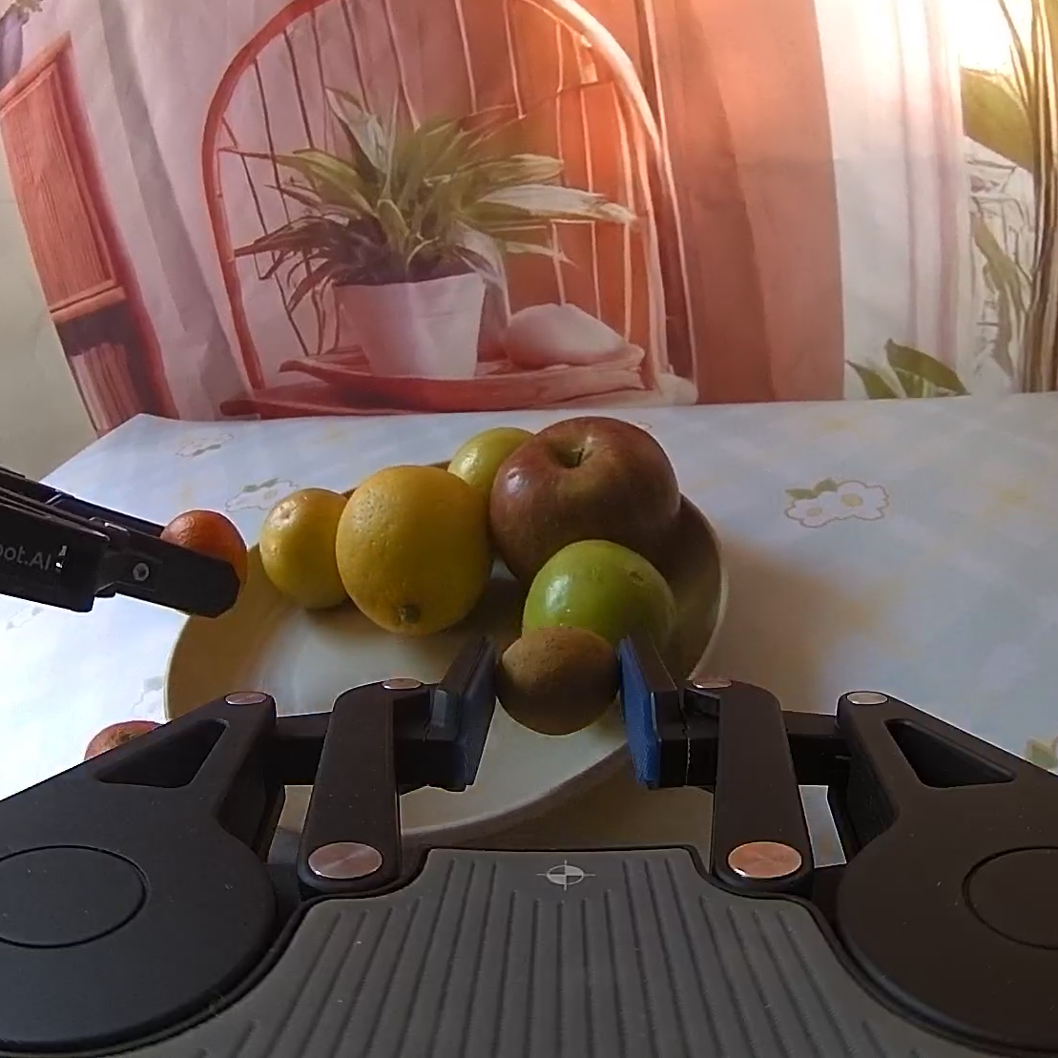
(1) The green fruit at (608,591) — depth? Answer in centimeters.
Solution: about 18.7 centimeters
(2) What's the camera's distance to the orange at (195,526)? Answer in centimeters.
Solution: about 20.8 centimeters
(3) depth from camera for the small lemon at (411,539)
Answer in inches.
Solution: about 8.8 inches
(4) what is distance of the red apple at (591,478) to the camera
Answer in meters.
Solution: about 0.221 meters
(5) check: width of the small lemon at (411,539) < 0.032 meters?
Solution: no
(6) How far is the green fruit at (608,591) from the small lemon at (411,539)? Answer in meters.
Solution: about 0.070 meters
